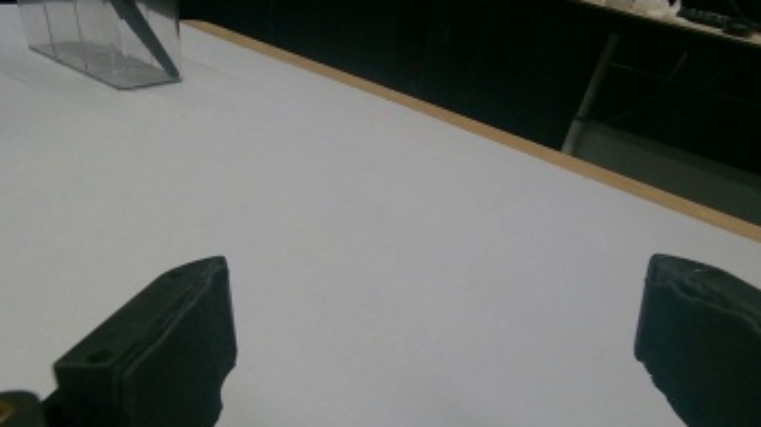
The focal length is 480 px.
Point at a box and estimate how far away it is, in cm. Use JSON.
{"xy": [106, 29], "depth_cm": 34.6}
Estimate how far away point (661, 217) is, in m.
0.355
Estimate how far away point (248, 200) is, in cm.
27.1
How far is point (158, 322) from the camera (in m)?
0.068
